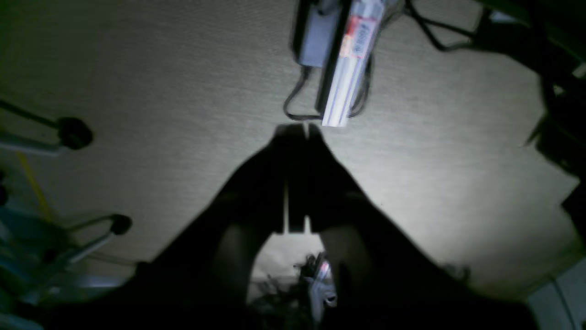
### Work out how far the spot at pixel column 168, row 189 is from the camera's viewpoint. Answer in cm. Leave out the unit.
91.1

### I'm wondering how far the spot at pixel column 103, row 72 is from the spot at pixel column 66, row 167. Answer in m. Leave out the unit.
0.404

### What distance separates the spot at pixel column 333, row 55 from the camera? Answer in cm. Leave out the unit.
57.9

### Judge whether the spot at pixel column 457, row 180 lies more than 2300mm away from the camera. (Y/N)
N.

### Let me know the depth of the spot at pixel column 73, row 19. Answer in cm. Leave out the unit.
53.5

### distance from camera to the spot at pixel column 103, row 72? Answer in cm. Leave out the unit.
61.7

